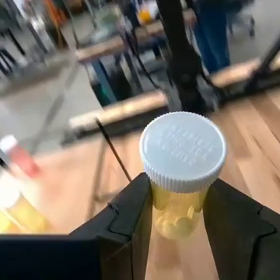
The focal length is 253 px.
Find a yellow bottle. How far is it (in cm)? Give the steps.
Pixel: (181, 183)
Edges: (150, 181), (223, 165)
Apparent size = sqrt((223 - 150)^2 + (181 - 165)^2) = 75 px
Real size: about 2.3 cm
Depth = focal length * real size / apparent size = 253 * 2.3 / 75 = 7.8 cm
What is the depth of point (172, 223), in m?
0.10
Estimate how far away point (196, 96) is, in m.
0.62
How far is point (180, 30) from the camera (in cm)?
56.4
